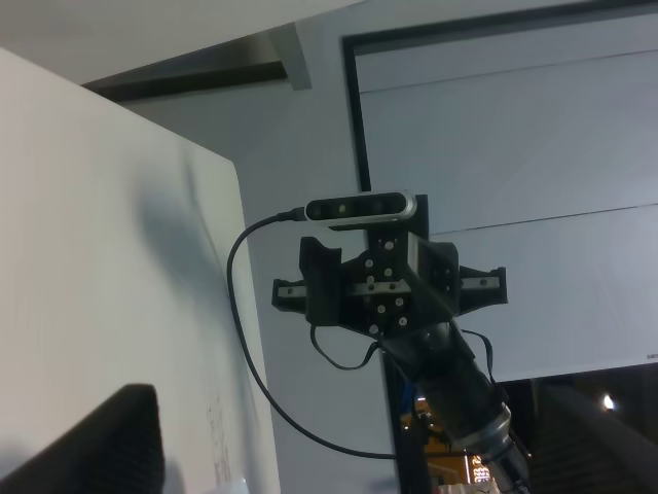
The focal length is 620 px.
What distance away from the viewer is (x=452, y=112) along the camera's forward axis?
130.8cm

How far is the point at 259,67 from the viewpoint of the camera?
1.273m

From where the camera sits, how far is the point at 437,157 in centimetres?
130.7

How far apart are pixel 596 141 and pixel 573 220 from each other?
172 millimetres

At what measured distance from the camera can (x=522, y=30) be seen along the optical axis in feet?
4.272

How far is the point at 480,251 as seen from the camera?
1.298 m

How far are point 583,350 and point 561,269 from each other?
172 millimetres

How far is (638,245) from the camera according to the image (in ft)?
4.244

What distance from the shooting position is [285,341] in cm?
123.2

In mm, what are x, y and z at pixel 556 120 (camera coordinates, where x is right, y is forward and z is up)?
(462, 1306, 271)

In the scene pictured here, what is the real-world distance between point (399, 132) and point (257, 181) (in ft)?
1.029

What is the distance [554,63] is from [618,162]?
243 millimetres

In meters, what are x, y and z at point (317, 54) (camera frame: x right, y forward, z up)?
(-0.035, 1.289, 0.406)

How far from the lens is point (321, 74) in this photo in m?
1.289

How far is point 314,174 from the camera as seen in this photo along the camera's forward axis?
129.0 centimetres

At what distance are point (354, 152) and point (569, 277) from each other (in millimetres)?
512

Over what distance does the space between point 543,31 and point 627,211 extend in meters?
0.410

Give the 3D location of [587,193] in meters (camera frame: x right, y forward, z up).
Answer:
(0.524, 1.300, 0.119)
